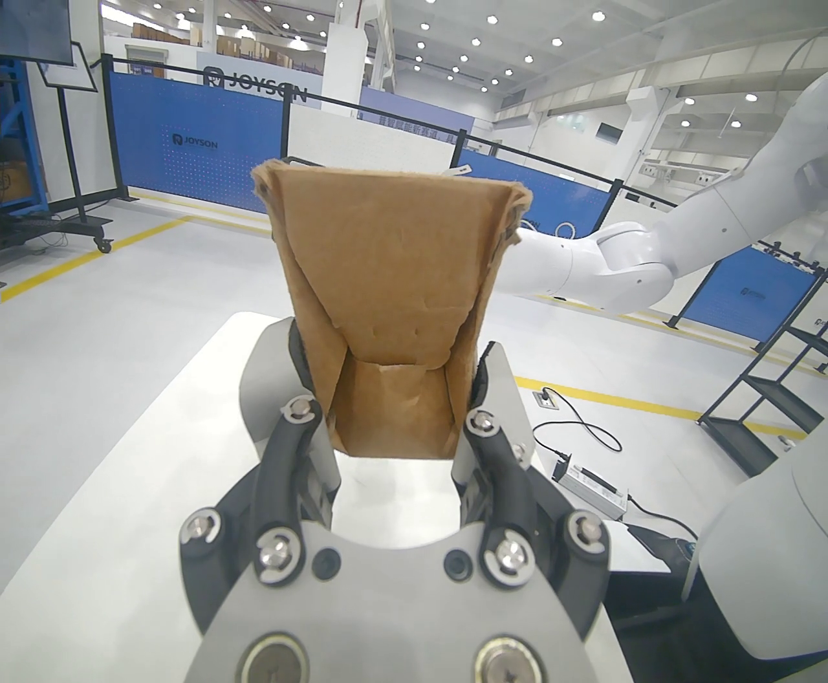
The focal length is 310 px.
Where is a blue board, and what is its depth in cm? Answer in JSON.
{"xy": [185, 138], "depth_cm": 250.8}
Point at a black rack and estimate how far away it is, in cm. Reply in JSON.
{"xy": [731, 434], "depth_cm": 171.8}
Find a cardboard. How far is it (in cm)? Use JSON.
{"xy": [392, 262], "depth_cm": 9.1}
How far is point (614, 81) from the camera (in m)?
4.412
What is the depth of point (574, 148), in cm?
495.0
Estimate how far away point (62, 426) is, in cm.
91.6
